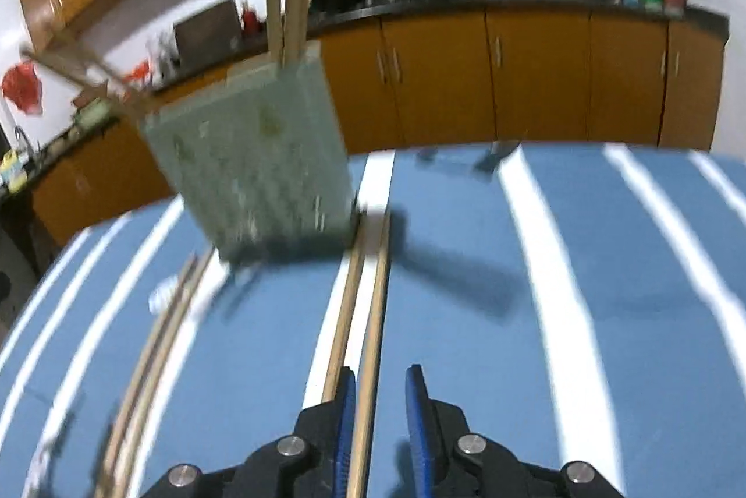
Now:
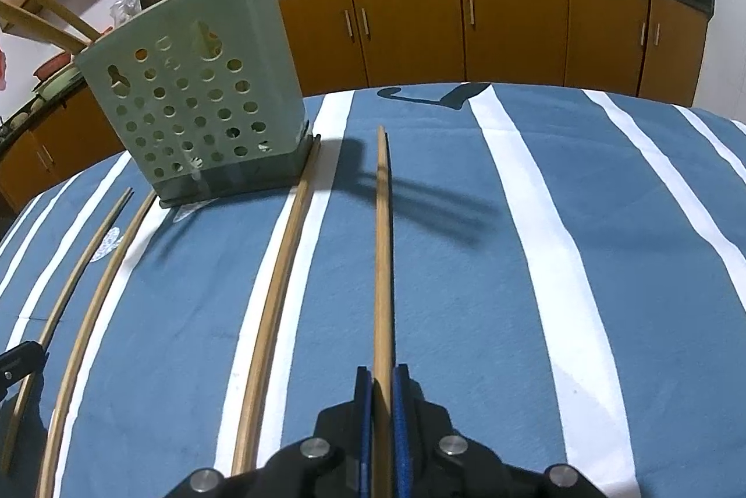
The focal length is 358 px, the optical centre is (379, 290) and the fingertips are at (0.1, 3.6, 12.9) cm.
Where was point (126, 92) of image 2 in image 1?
[191, 162]
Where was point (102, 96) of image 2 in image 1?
[167, 164]
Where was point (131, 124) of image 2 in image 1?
[196, 191]
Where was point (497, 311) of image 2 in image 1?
[519, 380]
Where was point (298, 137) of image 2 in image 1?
[349, 210]
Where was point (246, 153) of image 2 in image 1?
[303, 223]
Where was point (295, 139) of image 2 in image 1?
[347, 212]
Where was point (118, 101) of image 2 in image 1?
[183, 170]
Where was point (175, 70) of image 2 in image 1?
[238, 147]
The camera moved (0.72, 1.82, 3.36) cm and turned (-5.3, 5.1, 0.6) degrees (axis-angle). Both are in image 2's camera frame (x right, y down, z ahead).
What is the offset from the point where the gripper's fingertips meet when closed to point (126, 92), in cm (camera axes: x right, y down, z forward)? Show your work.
In image 1: (191, 162)
Lens distortion: too large to triangulate
Depth by eye ≈ 15.5 cm
Right of the camera ≈ -15.8 cm
Down from the camera ≈ -12.3 cm
From the fingertips = (right, down, depth) - fingertips = (-15.8, -12.3, 15.5) - (0.1, 3.6, 12.9) = (-15.9, -15.9, 2.6) cm
Would the fingertips close on that exact spot? no
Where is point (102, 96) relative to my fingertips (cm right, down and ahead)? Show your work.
In image 1: (167, 164)
Lens distortion: too large to triangulate
Depth by eye ≈ 15.3 cm
Right of the camera ≈ -18.1 cm
Down from the camera ≈ -12.6 cm
From the fingertips = (right, down, depth) - fingertips = (-18.1, -12.6, 15.3) - (0.1, 3.6, 12.9) = (-18.2, -16.2, 2.4) cm
Would the fingertips close on that exact spot? no
